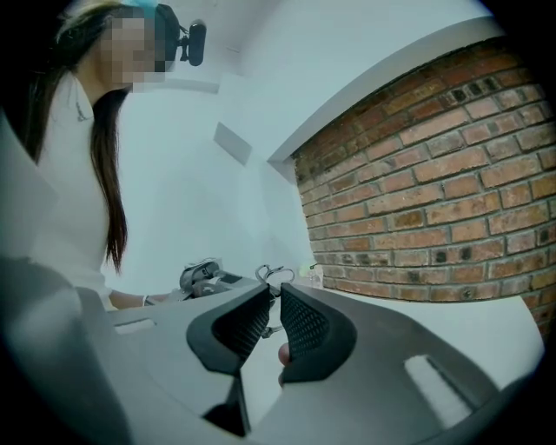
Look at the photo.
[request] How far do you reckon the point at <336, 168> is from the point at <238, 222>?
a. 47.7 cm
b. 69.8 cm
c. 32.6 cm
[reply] a. 47.7 cm
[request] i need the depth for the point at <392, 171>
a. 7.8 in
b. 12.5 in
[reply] b. 12.5 in
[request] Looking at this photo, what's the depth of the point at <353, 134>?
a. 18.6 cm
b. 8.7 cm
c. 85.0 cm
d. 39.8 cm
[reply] d. 39.8 cm
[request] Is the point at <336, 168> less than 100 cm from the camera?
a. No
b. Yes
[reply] b. Yes
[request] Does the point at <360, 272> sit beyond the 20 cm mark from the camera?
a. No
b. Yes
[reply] b. Yes
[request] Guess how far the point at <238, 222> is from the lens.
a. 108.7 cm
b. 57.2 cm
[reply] b. 57.2 cm
